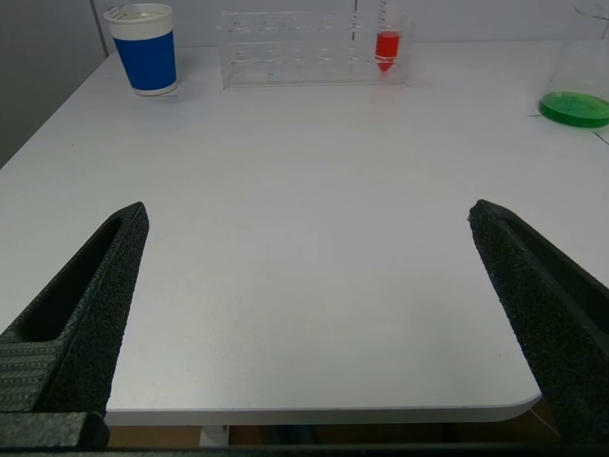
Is the spot at pixel (466, 23) in front of the spot at pixel (470, 190), as seen from the camera? Return a boolean. false
Is the spot at pixel (563, 123) out past 21 centimetres from the camera? Return a boolean. true
What's the camera's distance to the spot at pixel (406, 359) (centimetres)? Tell me briefly. Roughly 24 centimetres.
